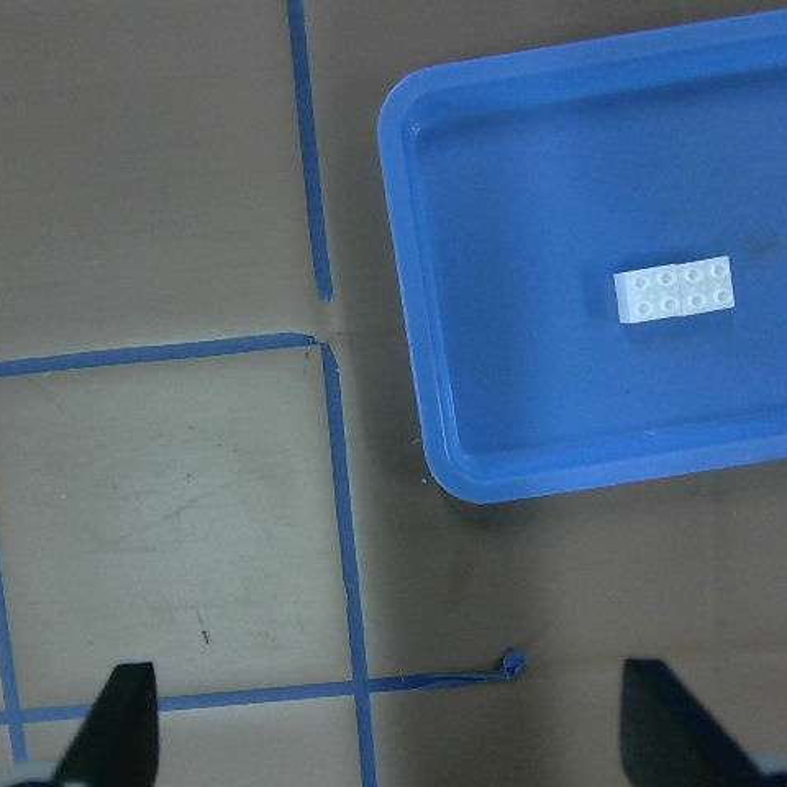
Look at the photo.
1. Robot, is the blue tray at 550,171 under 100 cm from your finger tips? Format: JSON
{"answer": true}
